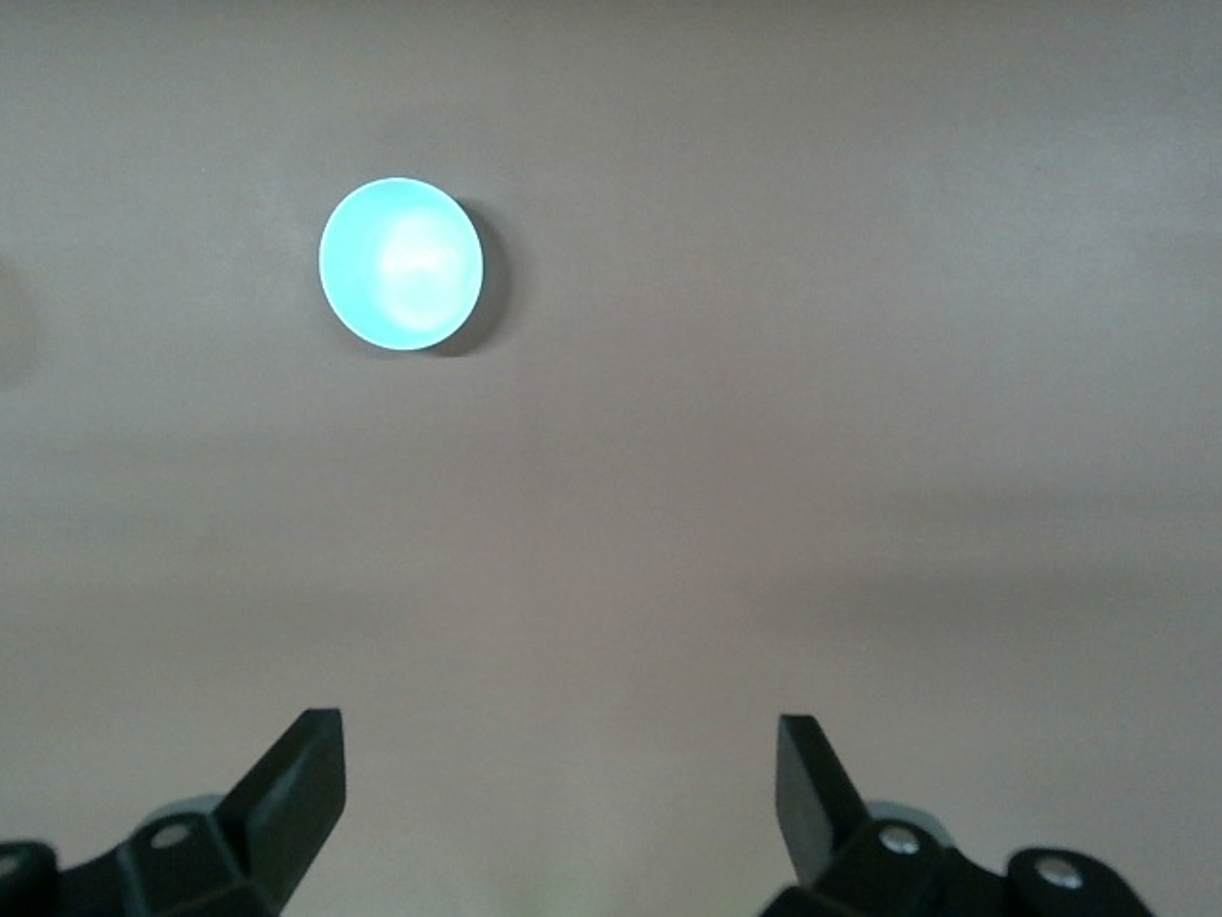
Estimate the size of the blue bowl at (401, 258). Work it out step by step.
Actual size ≈ 12.2 cm
Edge pixels: (400, 178), (400, 348)
Apparent size = 348 − 178 = 170 px
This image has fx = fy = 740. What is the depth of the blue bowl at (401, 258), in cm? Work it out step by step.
Depth = focal length × actual size ÷ apparent size = 740 × 12.2 ÷ 170 = 53.1 cm
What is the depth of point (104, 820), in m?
0.674
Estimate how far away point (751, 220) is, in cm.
55.1
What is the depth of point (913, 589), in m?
0.591
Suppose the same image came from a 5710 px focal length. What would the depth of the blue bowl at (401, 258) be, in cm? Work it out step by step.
Depth = focal length × actual size ÷ apparent size = 5710 × 12.2 ÷ 170 = 409.8 cm
